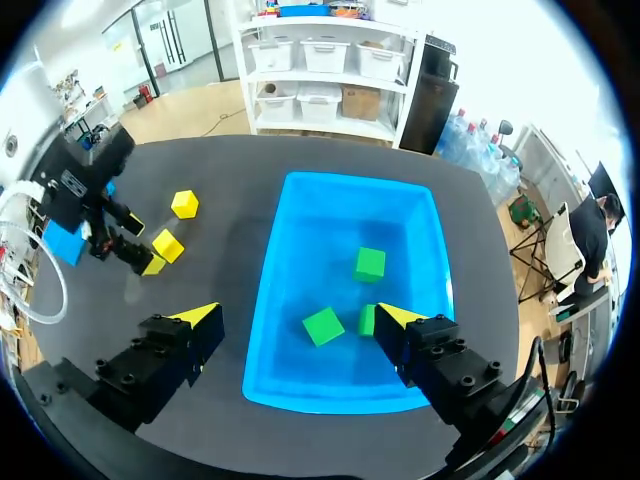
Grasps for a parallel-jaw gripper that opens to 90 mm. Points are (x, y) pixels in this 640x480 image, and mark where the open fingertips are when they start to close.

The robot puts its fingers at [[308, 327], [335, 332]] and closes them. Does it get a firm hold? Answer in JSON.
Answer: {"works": false, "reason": "too_narrow"}

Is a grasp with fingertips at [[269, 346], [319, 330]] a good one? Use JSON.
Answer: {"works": false, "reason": "finger_hits_object"}

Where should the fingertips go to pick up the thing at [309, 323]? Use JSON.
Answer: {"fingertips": [[299, 340], [344, 316]]}

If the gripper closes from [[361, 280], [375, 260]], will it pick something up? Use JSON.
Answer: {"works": false, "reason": "too_narrow"}

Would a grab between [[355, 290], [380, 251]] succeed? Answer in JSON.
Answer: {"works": true}

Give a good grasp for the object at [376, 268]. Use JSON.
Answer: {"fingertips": [[344, 265], [387, 273]]}

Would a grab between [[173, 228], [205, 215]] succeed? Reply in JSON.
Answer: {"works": false, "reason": "slips"}

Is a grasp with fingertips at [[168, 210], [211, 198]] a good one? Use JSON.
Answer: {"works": true}

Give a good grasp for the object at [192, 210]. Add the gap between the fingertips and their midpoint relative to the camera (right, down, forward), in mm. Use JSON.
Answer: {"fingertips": [[173, 215], [203, 201]], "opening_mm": 57, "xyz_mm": [-186, -39, 292]}

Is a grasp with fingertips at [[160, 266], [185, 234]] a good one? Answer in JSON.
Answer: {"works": false, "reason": "blocked"}

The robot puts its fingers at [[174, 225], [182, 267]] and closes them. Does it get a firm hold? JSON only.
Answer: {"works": true}

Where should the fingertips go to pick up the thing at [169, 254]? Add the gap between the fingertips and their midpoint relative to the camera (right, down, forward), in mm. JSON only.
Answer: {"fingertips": [[172, 233], [183, 255]], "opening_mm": 48, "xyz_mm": [-184, 15, 260]}

